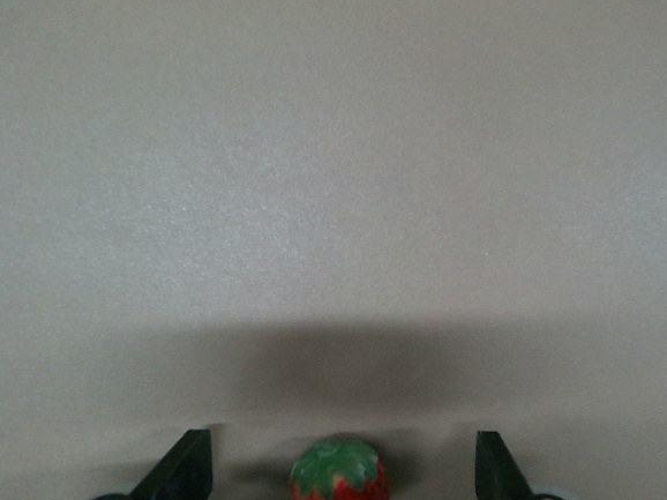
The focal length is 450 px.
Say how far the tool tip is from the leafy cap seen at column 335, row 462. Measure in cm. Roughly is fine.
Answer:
2
